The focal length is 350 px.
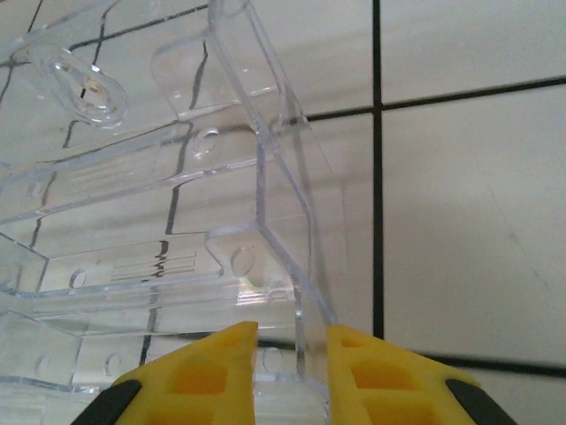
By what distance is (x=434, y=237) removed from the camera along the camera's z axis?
12.5 centimetres

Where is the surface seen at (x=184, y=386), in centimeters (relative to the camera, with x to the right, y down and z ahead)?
(-2.0, 3.5, 7.1)

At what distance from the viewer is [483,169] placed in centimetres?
12.7

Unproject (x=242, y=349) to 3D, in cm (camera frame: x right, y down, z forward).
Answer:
(-0.9, 3.0, 7.8)

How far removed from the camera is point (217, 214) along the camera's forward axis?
0.17m

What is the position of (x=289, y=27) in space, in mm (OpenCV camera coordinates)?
(4, -103, 188)

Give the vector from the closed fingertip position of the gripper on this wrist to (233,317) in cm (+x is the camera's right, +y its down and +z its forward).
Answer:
(-2.2, 0.7, 5.0)

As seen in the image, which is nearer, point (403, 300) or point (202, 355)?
point (202, 355)

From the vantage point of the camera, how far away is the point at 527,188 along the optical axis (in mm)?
119

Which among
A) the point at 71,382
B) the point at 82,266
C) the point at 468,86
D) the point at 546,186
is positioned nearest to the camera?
the point at 546,186

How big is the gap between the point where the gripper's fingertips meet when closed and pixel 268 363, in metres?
0.04

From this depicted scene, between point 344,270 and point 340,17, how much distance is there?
0.13m

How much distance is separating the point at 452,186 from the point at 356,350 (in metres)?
0.08

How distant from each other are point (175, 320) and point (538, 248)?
14.0cm

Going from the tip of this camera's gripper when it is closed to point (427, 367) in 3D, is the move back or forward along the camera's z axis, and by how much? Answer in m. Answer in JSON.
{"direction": "back", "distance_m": 0.026}

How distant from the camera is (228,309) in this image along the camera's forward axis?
0.14 m

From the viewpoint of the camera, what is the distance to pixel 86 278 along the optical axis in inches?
7.04

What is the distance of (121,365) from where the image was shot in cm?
15.3

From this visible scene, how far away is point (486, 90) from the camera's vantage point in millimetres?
136

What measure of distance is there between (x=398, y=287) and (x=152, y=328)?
4.22 inches

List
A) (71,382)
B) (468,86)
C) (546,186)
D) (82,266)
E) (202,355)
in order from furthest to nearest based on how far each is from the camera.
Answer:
(82,266)
(71,382)
(468,86)
(546,186)
(202,355)

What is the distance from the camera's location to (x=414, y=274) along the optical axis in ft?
0.40

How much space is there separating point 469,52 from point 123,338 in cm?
19.5

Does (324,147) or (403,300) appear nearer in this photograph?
(403,300)

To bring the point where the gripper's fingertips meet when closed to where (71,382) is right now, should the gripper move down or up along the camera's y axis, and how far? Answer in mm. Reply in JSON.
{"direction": "down", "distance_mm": 42}

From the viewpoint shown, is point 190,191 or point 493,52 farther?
point 190,191

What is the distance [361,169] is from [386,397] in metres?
0.10
